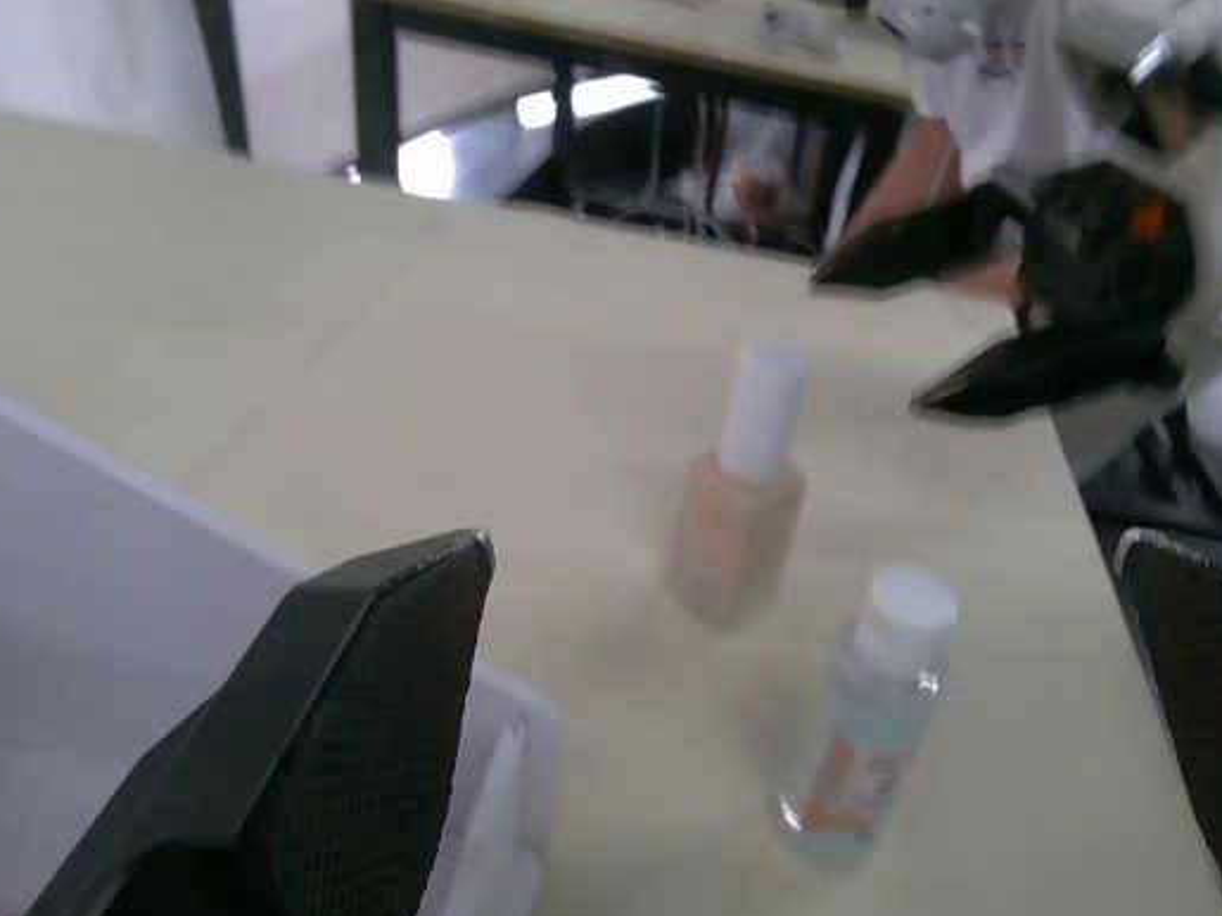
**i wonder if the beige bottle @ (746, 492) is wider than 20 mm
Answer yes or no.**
Yes

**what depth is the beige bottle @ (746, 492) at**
344 mm

